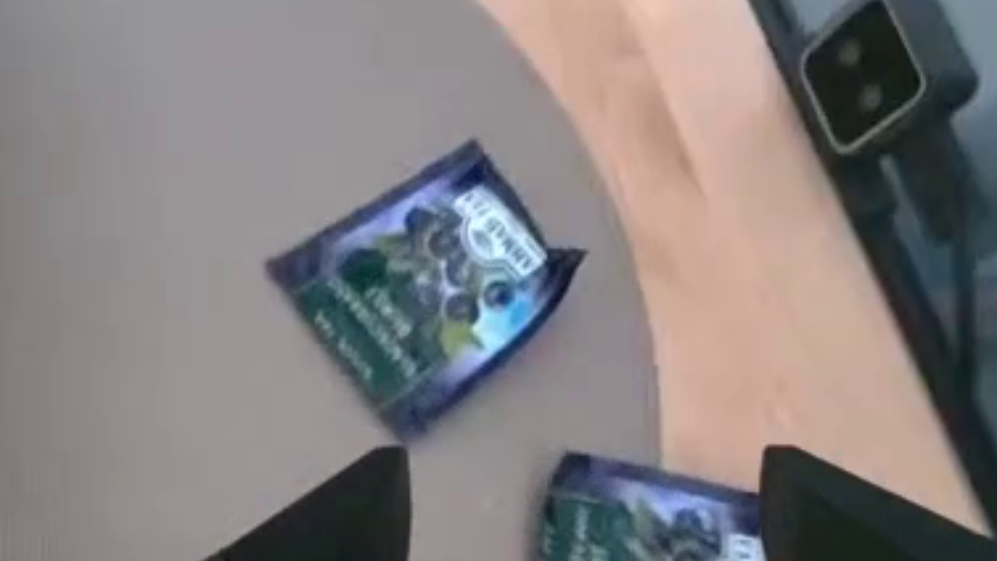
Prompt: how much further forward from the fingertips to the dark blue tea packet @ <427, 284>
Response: ~5.7 in

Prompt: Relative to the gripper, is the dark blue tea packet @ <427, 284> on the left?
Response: Yes

